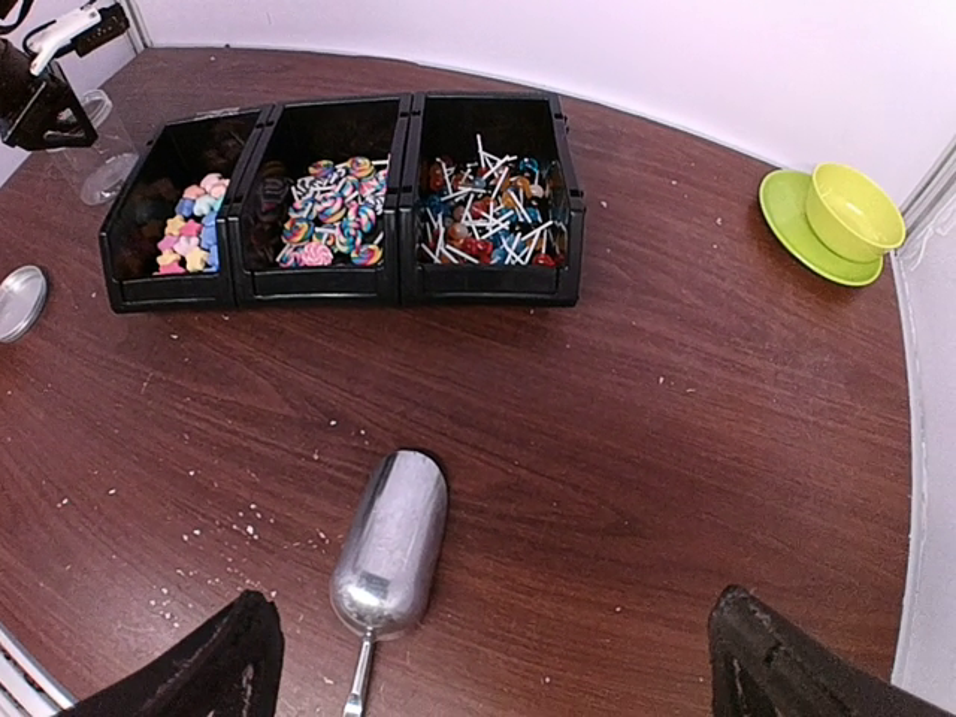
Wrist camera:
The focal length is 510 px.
wrist-cam vertical offset from the gripper's centerline to the black three-section bin seen at (250,145)	4 inches up
the black three-section bin seen at (250,145) lateral side relative to the gripper	left
the metal scoop seen at (393,544) offset from gripper (L/R)	2 inches to the left
the metal scoop seen at (393,544) camera range	10 inches
